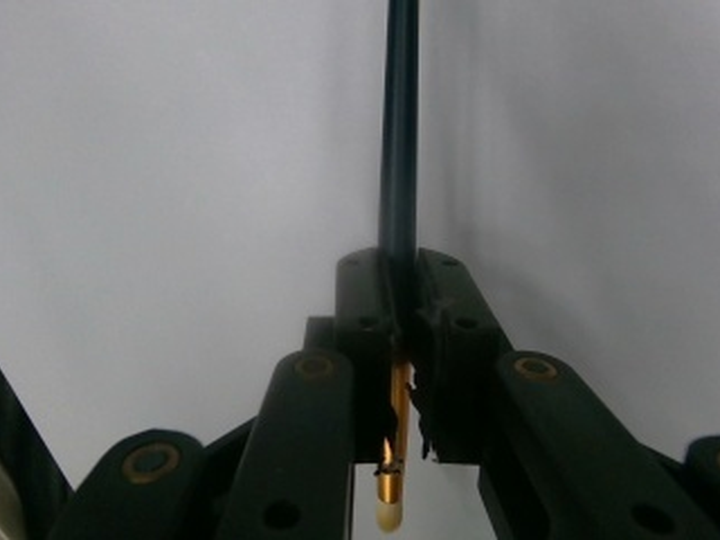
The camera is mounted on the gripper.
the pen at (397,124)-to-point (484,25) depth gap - 3.7 cm
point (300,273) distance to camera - 14.1 cm
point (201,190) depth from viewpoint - 14.2 cm
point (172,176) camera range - 14.3 cm
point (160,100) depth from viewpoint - 14.1 cm
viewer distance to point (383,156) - 9.6 cm
